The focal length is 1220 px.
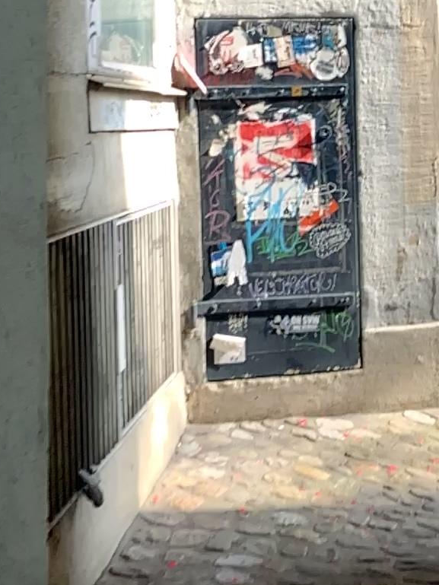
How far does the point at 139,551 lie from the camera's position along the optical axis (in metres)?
3.28

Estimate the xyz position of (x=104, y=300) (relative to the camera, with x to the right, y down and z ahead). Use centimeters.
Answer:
(-30, 2, 327)

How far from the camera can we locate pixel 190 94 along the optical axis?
4120 mm

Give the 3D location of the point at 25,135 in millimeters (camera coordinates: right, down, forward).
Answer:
(-396, -321, 2489)

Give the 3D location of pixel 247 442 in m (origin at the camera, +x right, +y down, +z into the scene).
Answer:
(0.09, 0.48, 4.03)

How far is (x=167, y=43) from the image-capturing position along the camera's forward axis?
399 cm

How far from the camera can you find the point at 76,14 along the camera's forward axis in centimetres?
288

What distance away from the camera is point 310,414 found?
426 cm

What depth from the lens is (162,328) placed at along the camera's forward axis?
12.8ft

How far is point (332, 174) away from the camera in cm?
428

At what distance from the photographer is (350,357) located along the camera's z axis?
14.5 feet

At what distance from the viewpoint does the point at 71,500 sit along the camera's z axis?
2783 mm
